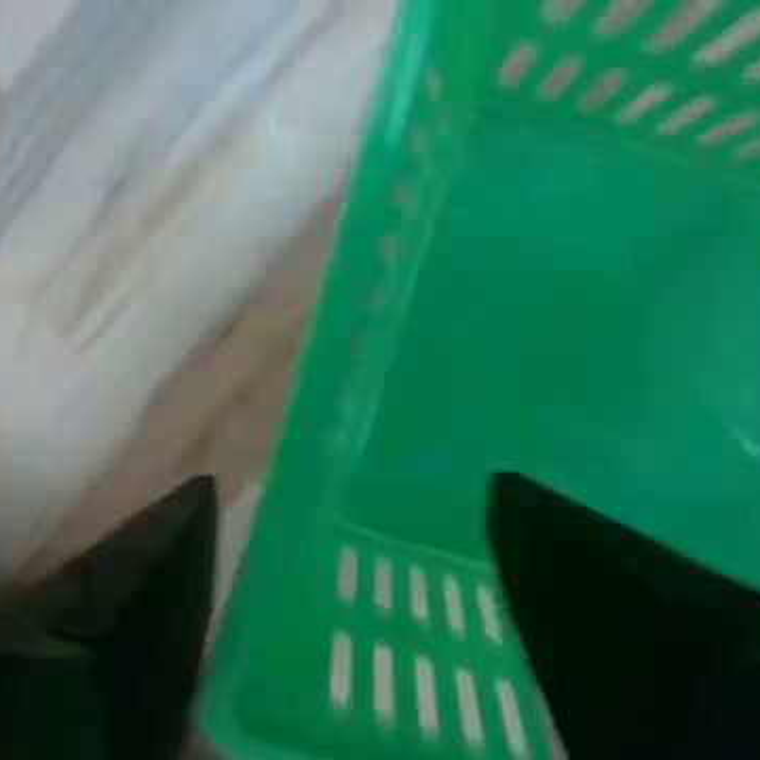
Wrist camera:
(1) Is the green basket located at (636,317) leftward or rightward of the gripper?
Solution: Right
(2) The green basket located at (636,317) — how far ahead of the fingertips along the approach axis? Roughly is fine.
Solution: 33mm
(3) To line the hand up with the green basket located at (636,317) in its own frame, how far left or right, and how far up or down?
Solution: 57mm right, 23mm up
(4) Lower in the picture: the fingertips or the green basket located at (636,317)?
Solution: The fingertips
